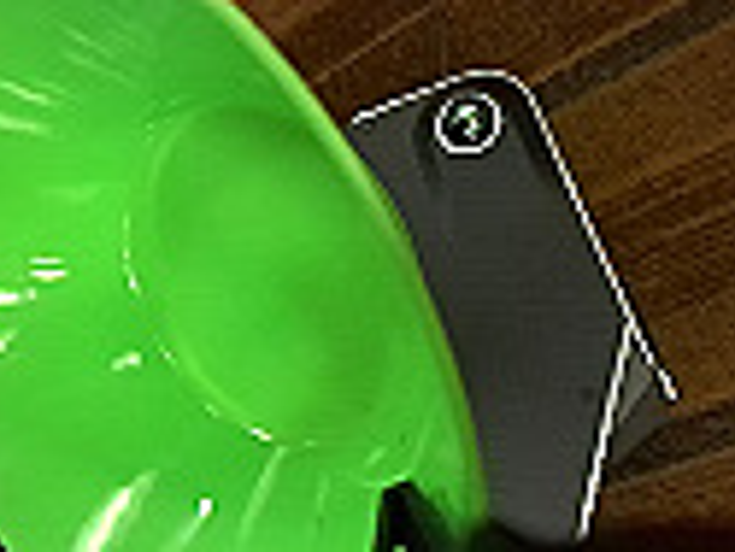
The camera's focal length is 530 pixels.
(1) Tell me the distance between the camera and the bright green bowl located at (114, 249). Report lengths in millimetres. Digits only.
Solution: 177
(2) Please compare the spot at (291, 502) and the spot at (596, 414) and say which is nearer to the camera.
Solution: spot at (291, 502)
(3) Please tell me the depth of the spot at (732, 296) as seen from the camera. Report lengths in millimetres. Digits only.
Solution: 666
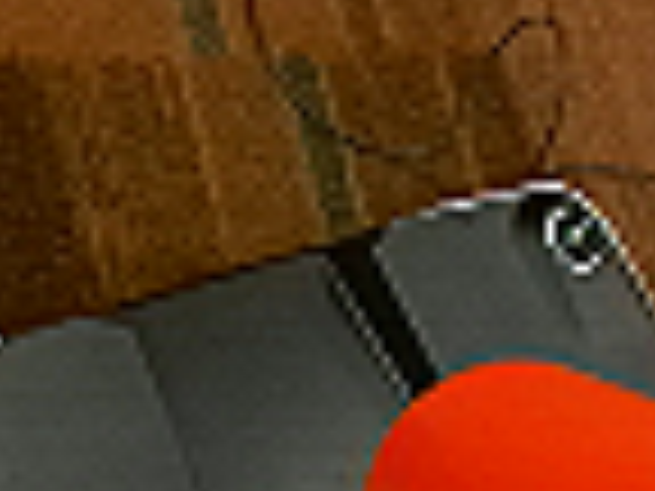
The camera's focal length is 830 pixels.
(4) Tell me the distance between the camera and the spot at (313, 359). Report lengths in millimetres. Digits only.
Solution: 576
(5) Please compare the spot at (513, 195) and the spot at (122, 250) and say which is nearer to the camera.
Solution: spot at (513, 195)
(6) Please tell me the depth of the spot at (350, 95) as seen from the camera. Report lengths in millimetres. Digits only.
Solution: 1015
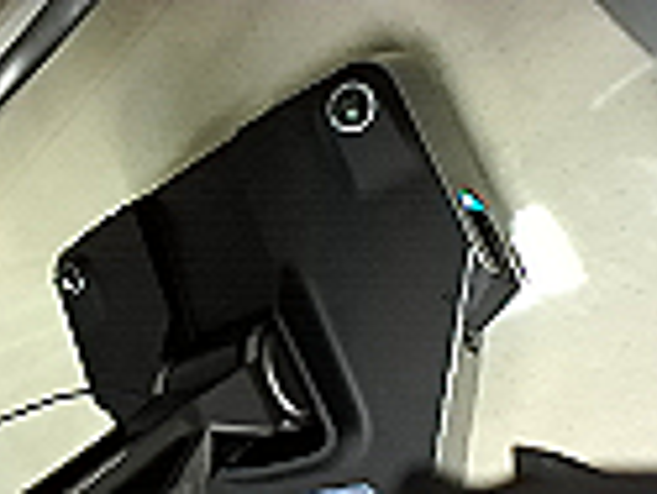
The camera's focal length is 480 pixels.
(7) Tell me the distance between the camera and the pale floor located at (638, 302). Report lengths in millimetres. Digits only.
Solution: 741
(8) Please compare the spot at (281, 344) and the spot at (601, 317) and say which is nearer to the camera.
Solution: spot at (281, 344)
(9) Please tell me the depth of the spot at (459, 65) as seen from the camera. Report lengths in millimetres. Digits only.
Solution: 757
